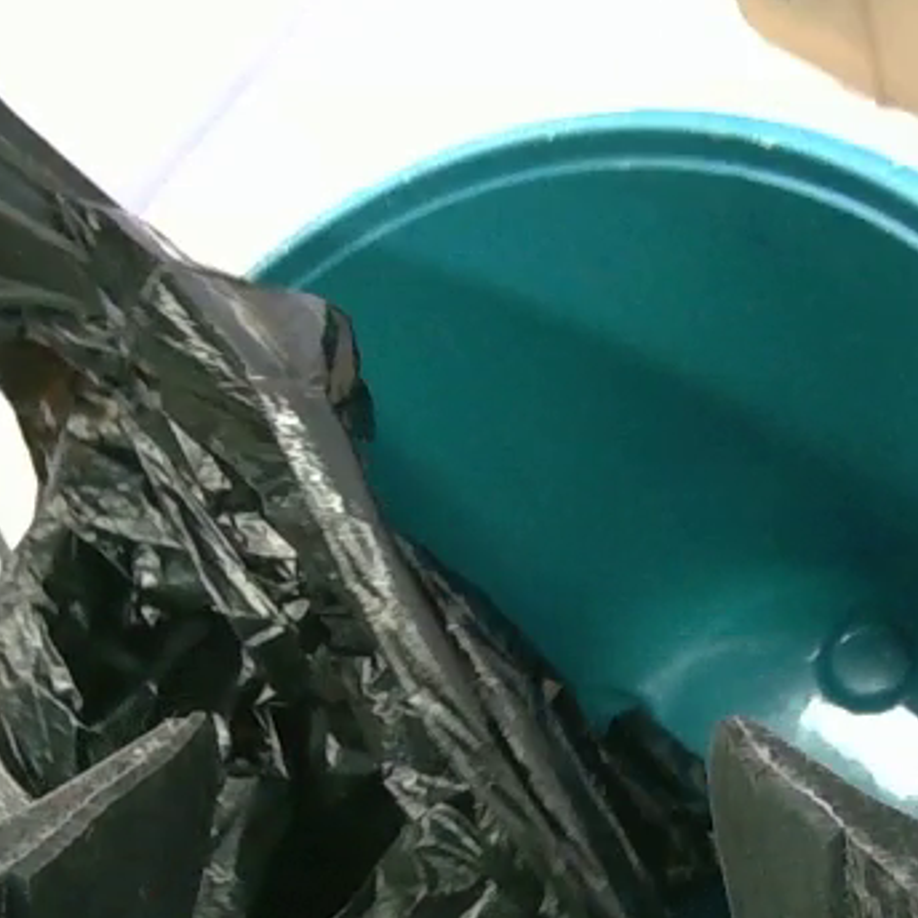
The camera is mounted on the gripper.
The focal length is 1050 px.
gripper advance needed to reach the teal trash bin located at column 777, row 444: 16.4 centimeters
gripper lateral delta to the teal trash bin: right 9.3 centimeters
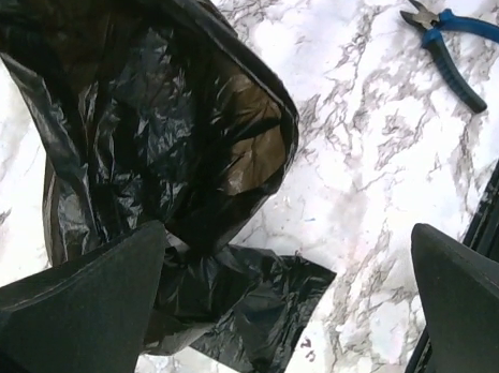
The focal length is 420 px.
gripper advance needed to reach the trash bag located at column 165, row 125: 5.8 centimeters
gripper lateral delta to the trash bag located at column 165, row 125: left 5.6 centimeters
